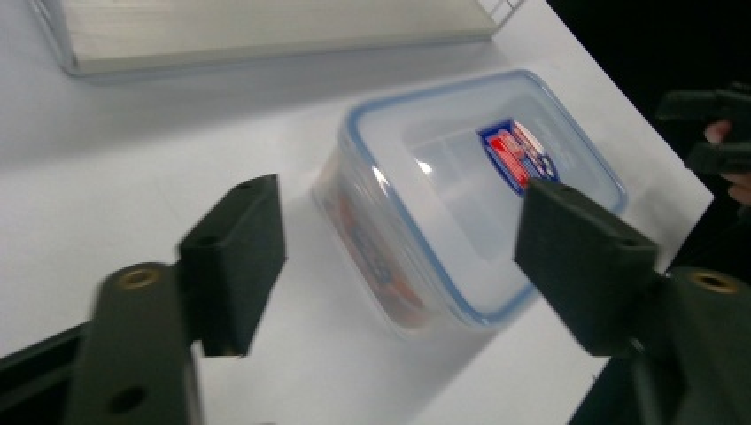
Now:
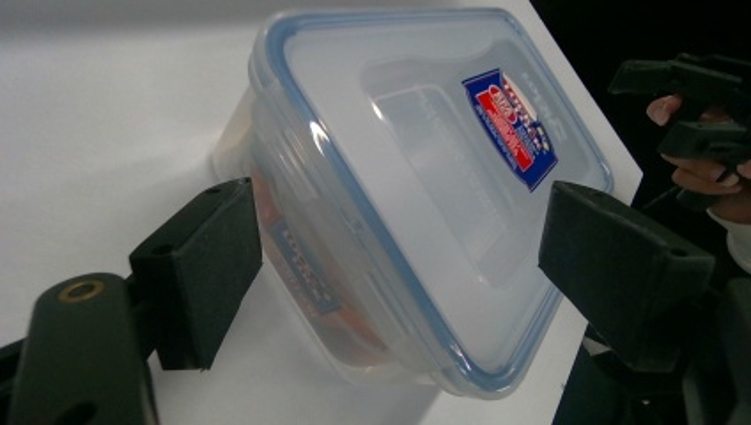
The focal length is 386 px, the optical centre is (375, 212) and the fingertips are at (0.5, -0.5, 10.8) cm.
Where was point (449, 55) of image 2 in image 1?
[468, 113]
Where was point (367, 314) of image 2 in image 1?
[406, 278]
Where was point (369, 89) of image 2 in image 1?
[407, 142]
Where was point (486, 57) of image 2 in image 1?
[501, 110]
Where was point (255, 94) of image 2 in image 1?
[341, 149]
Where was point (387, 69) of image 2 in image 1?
[420, 128]
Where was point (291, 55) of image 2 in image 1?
[360, 126]
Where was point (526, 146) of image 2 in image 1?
[530, 173]
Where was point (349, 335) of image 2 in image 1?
[399, 299]
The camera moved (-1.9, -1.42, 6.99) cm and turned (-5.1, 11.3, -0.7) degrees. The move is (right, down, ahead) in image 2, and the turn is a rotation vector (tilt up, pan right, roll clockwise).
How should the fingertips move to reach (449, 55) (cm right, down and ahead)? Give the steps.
Match in image 1: (468, 113)
Lens distortion: small
With the camera's turn undone = (468, 113) rotated by (5.1, -11.3, 0.7) degrees = (393, 79)
Disparity in x = 393 - 449 = -56 px
Pixels from centre = 393 - 375 = 18 px
Depth = (focal length * move right - pixels from centre * move ahead) / disparity = (386 * (-1.9) - 18 * 6.99) / (-56) = (-733.4 - 125.82) / (-56) = -859.22 / (-56) = 15.3 cm
Right of the camera = (x - centre x) * depth / focal length = (449 - 375) * 15.3 / 386 = 2.9 cm
Down from the camera = (y - centre y) * depth / focal length = (55 - 212) * 15.3 / 386 = -6.2 cm
From the fingertips = (right, down, depth) - fingertips = (2.9, -6.2, 15.3) - (0.5, -0.5, 10.8) = (2.4, -5.7, 4.5) cm
Would the fingertips close on that exact spot? no
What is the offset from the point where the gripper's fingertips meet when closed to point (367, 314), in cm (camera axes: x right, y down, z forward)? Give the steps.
Match in image 1: (406, 278)
Lens distortion: small
With the camera's turn undone = (406, 278) rotated by (5.1, -11.3, 0.7) degrees = (329, 243)
Disparity in y = 243 - 314 = -71 px
Pixels from centre = 243 - 212 = 31 px
Depth = (focal length * move down - pixels from centre * move ahead) / disparity = (386 * (-1.42) - 31 * 6.99) / (-71) = (-548.12 - 216.69) / (-71) = -764.81 / (-71) = 10.8 cm
Right of the camera = (x - centre x) * depth / focal length = (367 - 375) * 10.8 / 386 = -0.2 cm
Down from the camera = (y - centre y) * depth / focal length = (314 - 212) * 10.8 / 386 = 2.9 cm
From the fingertips = (right, down, depth) - fingertips = (-0.2, 2.9, 10.8) - (0.5, -0.5, 10.8) = (-0.7, 3.4, 0.0) cm
Would the fingertips close on that exact spot? no
